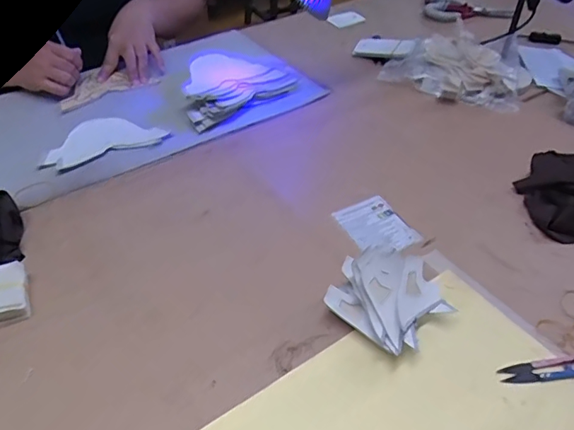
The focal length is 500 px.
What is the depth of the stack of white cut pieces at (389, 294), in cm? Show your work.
Edge pixels: (367, 249), (454, 311)
Real size ≈ 10.5 cm
Size in the image = √((454 − 367)² + (311 − 249)²) = 107 px
Distance from the camera = focal length × real size / size in the image = 500 × 10.5 / 107 = 49.1 cm
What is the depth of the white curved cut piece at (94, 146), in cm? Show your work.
Edge pixels: (38, 168), (168, 131)
Real size ≈ 19.3 cm
Size in the image = √((168 − 38)² + (168 − 131)²) = 135 px
Distance from the camera = focal length × real size / size in the image = 500 × 19.3 / 135 = 71.5 cm
